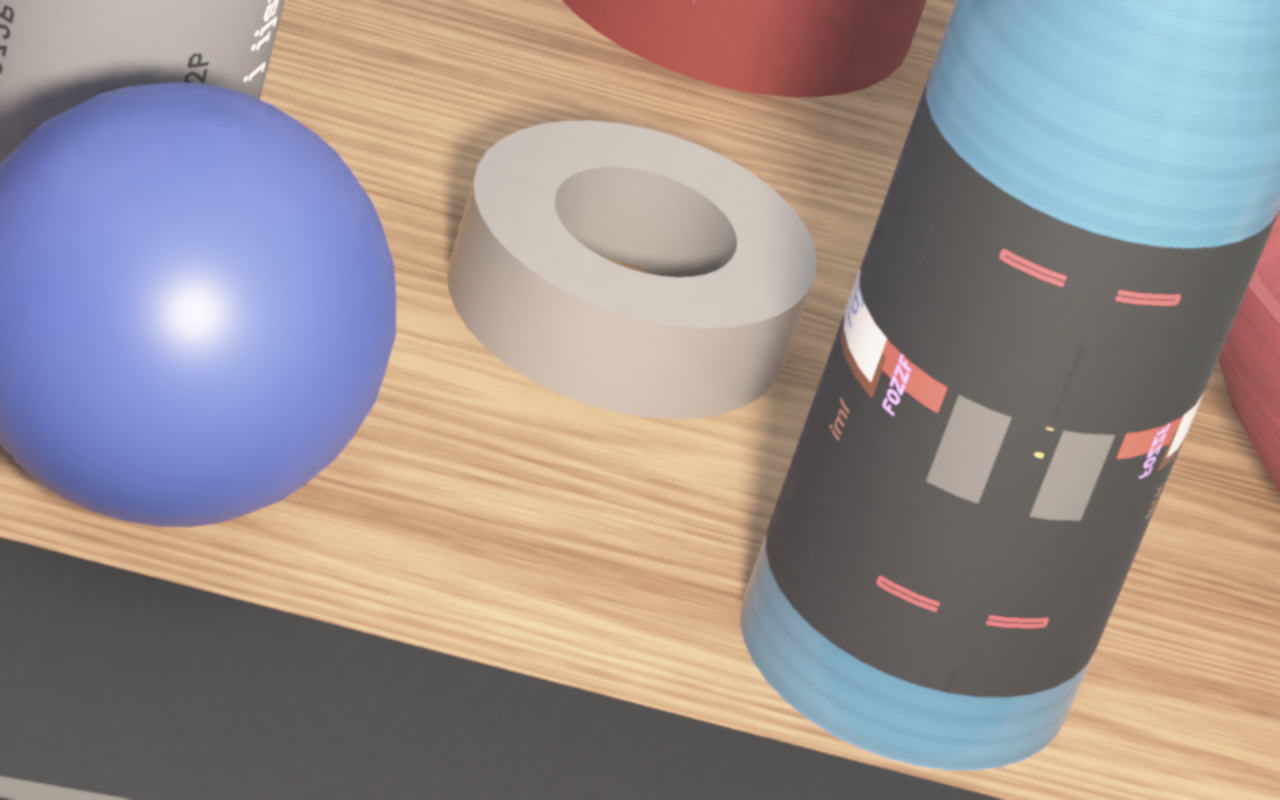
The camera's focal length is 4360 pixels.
In the actual world, the spot at pixel 822,447 is how far from the ball at 186,304?
~10.1 centimetres
Compute the depth of the spot at pixel 1026,64 in camera coordinates.
~60.6 centimetres
Is distance camera to the ball at 186,304 smaller than 50 centimetres? Return a boolean.
false
From the camera's viewpoint, is the spot at pixel 552,595 closer in than the spot at pixel 689,12? Return a boolean.
true
